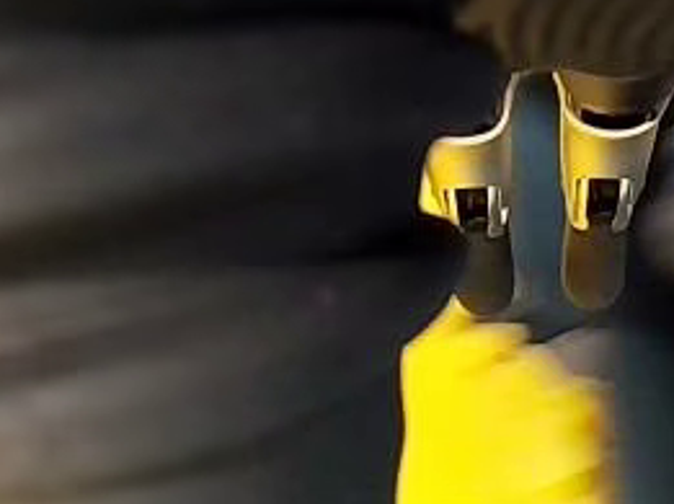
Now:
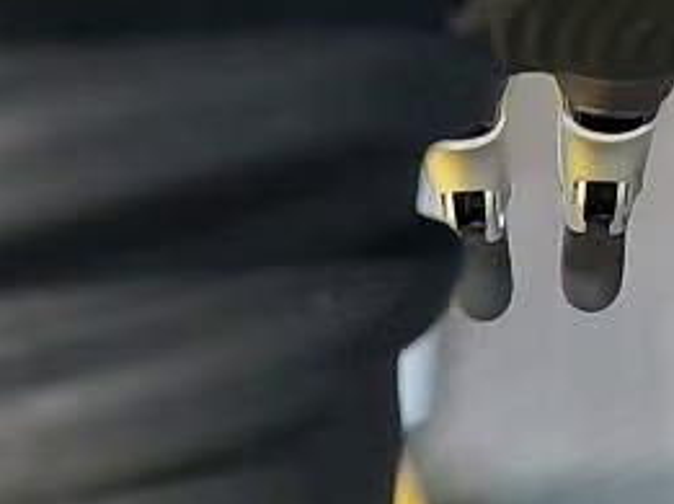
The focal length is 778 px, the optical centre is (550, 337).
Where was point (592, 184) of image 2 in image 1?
on the gripper
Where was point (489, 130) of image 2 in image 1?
on the gripper
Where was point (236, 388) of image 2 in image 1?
on the gripper
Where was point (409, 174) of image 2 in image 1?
on the gripper
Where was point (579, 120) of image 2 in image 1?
on the gripper
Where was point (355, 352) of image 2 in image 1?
on the gripper
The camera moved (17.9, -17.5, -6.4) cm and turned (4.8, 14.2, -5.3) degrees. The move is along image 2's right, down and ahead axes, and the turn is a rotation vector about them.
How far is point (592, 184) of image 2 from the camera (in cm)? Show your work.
In image 1: it moves with the camera, so can't triangulate
Depth by eye ≈ 15.5 cm
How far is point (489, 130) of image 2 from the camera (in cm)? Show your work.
In image 1: it moves with the camera, so can't triangulate
Depth by eye ≈ 14.5 cm
